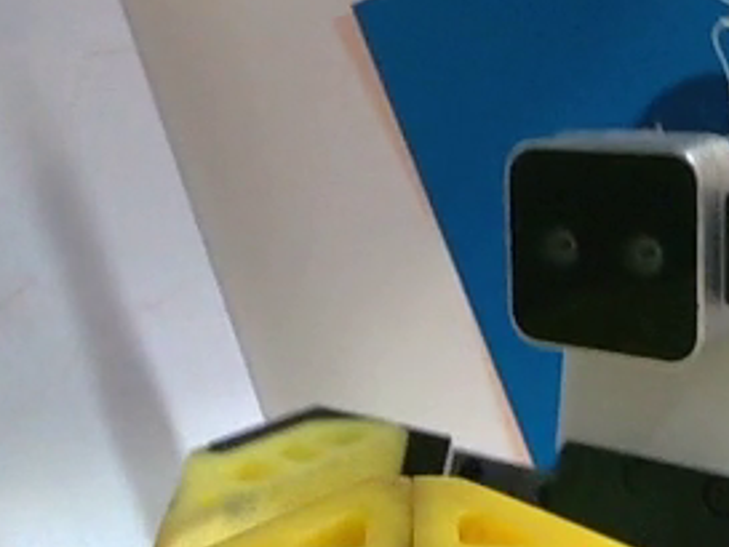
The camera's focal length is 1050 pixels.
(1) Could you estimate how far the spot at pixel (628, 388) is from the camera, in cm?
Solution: 20.6
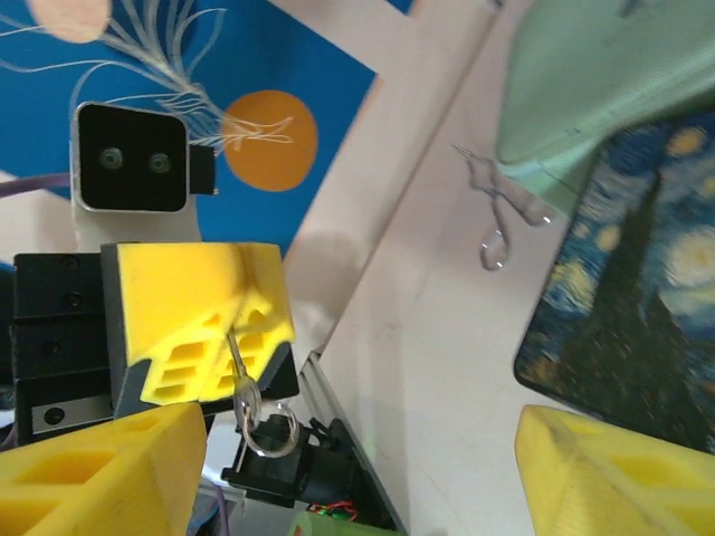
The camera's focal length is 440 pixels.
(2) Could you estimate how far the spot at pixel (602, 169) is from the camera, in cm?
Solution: 28.2
